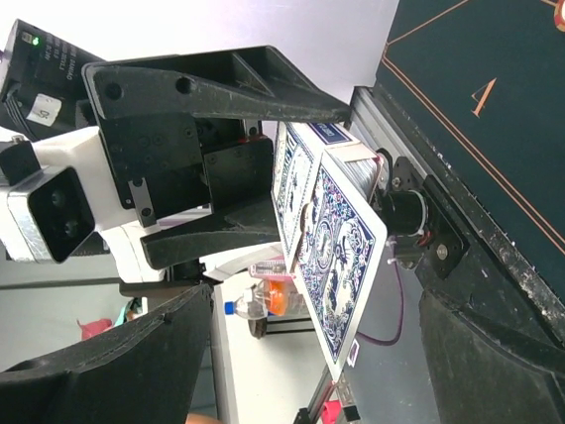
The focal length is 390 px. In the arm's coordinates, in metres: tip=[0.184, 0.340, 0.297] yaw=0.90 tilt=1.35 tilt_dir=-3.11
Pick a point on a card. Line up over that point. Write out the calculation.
Card: pixel (344, 235)
Spot straight below the gripper: (330, 292)
Offset right in the picture ≈ 0.006 m
Offset up in the picture ≈ 0.023 m
Picture right, in the arm's axes = (cos(yaw), sin(yaw)) = (cos(0.90), sin(0.90)) = (0.622, 0.783)
Picture up, in the arm's axes = (-sin(yaw), cos(yaw)) = (-0.783, 0.622)
Move = offset right * picture right + offset up * picture up = 0.006 * (0.622, 0.783) + 0.023 * (-0.783, 0.622) = (-0.014, 0.019) m
Goal = tip + move = (0.184, 0.340) + (-0.014, 0.019) = (0.170, 0.359) m
Distance to move = sqrt((-0.014)^2 + 0.019^2) = 0.024 m
Lined up before moving (within 0.02 m)? 0.024 >= 0.02, so no
